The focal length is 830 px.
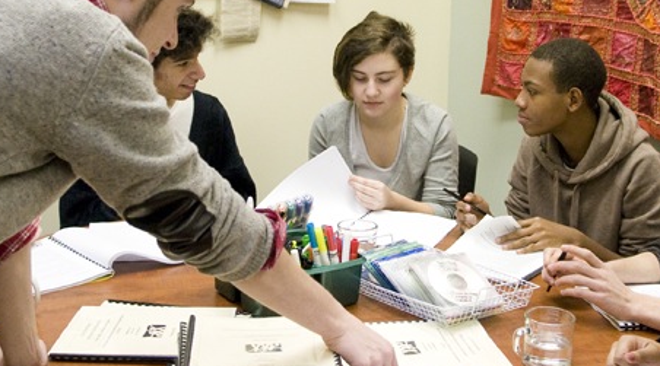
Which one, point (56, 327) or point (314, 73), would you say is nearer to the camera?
point (56, 327)

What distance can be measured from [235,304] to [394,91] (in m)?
1.23

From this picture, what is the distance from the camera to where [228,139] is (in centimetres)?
280

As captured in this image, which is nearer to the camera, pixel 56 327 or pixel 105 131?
pixel 105 131

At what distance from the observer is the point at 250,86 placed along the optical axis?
136 inches

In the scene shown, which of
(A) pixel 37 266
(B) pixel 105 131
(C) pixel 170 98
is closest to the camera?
(B) pixel 105 131

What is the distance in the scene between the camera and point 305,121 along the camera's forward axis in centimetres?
361

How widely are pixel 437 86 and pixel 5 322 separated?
2812 mm

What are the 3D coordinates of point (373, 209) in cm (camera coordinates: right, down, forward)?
(11, 7, 220)

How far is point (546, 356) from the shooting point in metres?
1.31

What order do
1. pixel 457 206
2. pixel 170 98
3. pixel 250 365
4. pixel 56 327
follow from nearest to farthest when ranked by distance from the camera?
1. pixel 250 365
2. pixel 56 327
3. pixel 457 206
4. pixel 170 98

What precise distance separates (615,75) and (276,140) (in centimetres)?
143

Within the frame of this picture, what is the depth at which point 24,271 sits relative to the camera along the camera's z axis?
4.27 feet

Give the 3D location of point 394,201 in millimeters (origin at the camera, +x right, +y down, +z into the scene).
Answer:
(179, 52, 2281)

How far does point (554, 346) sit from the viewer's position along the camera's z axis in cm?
132

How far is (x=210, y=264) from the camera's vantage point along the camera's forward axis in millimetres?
1059

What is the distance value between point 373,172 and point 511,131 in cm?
107

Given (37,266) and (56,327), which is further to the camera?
(37,266)

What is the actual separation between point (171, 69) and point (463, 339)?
1314 millimetres

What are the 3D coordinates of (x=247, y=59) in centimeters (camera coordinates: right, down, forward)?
(-33, -51, 344)

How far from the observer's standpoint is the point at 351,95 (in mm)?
2701

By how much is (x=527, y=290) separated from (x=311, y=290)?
572 millimetres

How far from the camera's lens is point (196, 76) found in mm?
2432
